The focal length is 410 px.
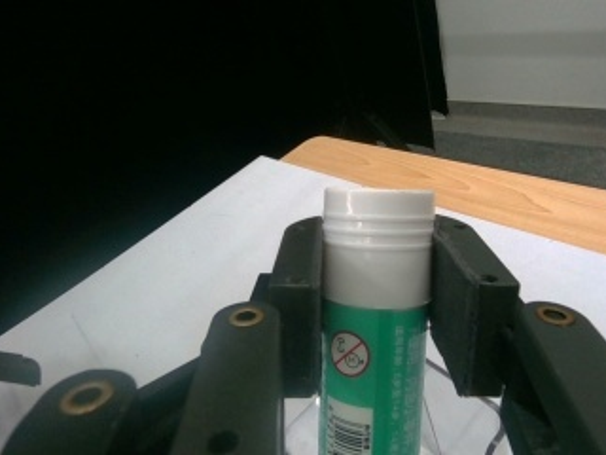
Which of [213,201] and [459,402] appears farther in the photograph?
[213,201]

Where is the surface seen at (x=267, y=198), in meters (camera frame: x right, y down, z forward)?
(-0.039, -0.034, 0.478)

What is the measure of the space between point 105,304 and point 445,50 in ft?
5.52

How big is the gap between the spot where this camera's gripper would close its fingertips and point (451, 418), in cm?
16.9

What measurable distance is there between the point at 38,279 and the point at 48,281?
0.042 feet

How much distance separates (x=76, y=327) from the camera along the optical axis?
1.351 ft

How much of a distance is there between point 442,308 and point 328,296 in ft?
0.08

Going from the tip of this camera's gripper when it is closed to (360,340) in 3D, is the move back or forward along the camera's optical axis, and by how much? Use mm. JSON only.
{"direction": "back", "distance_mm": 26}

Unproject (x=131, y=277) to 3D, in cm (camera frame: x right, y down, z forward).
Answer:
(-17.7, 5.2, 44.4)

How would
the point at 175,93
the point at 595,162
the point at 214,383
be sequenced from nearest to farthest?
the point at 214,383
the point at 175,93
the point at 595,162

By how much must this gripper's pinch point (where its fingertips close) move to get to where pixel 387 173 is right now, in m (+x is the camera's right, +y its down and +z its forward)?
(0.080, -0.069, 0.361)

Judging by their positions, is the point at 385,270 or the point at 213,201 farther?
the point at 213,201

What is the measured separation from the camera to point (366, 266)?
0.09m

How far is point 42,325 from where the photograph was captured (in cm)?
43.3

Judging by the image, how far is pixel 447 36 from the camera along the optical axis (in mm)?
1627

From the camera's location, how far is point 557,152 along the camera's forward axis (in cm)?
138.7

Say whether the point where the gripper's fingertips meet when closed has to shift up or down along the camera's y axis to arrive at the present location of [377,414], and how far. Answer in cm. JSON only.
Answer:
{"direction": "down", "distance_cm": 3.2}

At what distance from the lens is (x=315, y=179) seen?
47.9 centimetres

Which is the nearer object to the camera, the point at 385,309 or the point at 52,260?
the point at 385,309

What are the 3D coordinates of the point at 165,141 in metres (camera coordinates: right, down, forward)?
(-0.234, -0.148, 0.729)

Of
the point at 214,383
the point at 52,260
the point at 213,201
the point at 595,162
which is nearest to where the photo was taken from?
the point at 214,383

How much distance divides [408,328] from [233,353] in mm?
40

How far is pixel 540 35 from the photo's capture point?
1.38 metres

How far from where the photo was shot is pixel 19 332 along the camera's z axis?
43.4 cm

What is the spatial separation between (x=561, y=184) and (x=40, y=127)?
2.132 ft

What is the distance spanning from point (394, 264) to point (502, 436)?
0.609 ft

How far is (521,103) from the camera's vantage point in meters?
1.57
